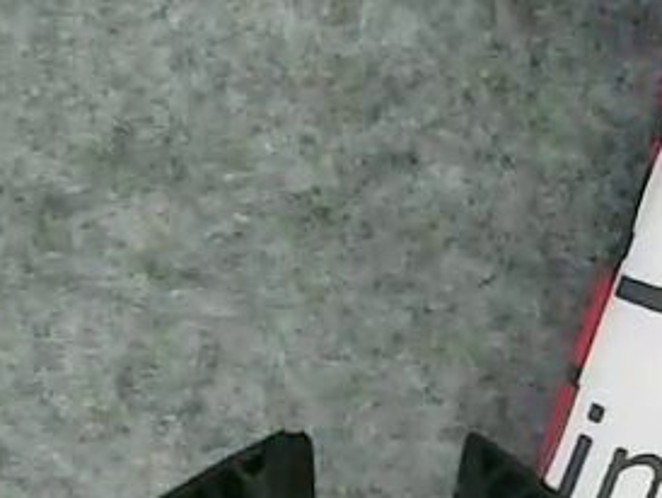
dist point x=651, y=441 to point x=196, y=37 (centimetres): 10.3
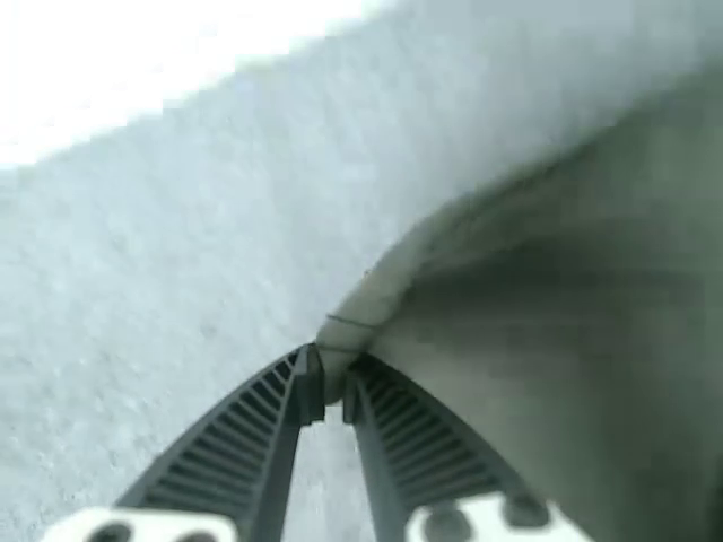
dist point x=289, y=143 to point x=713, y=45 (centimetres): 26.9
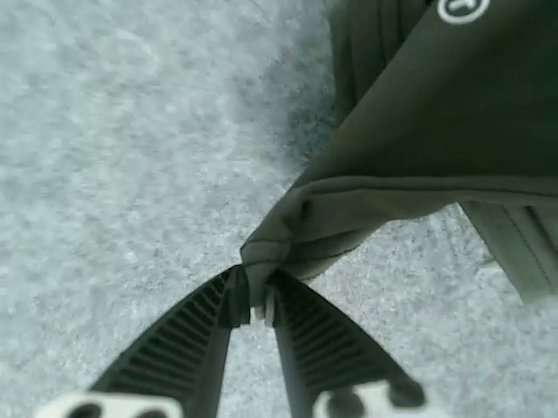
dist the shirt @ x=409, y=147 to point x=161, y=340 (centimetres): 10.7
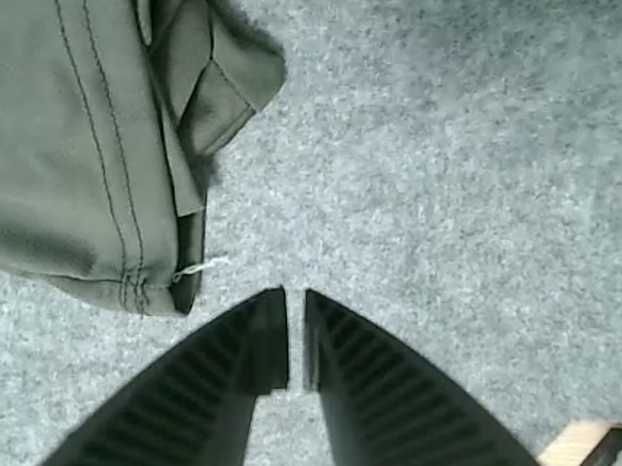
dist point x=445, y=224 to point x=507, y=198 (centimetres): 2.1
